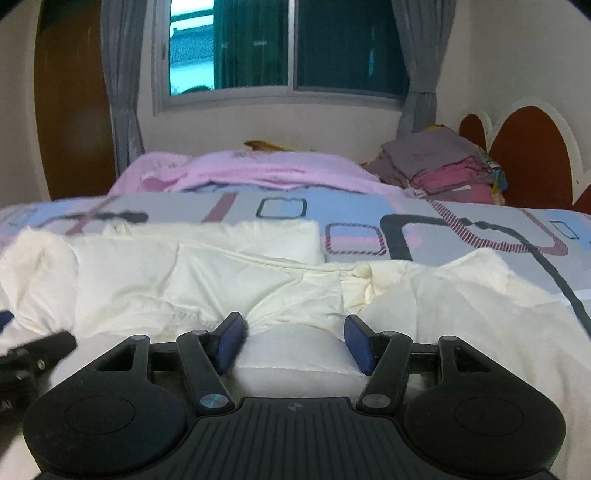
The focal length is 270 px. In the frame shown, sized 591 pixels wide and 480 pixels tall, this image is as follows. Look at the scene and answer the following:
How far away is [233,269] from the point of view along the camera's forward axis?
155mm

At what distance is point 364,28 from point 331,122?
2.329ft

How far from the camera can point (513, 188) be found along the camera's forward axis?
1.034 m

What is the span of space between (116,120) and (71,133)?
1.867 ft

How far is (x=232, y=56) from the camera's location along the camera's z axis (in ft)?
4.507

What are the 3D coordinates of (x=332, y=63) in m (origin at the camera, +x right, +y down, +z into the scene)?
(0.240, -1.197, 1.408)

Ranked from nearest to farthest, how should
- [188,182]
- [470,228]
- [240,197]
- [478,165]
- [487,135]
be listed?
[470,228]
[240,197]
[188,182]
[478,165]
[487,135]

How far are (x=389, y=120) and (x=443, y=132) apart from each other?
0.404m

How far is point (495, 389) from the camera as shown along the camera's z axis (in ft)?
0.167

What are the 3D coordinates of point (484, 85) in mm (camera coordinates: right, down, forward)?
(1196, -1071, 1172)

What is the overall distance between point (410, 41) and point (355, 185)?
1.442 m

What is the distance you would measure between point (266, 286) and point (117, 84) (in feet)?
6.035

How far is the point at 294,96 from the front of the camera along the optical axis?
149.9 centimetres

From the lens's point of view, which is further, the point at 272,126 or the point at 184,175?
the point at 272,126

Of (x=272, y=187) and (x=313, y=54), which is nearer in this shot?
(x=272, y=187)

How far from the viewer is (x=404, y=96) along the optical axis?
1.487m

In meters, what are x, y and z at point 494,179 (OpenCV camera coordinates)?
(0.942, -0.359, 1.016)

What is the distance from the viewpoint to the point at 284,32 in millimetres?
1296

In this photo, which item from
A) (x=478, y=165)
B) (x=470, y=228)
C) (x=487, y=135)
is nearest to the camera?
(x=470, y=228)

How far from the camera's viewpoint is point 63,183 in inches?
63.32

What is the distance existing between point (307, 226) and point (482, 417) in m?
0.184

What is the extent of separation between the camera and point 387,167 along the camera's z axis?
1.369 m

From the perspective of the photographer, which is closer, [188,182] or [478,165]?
[188,182]
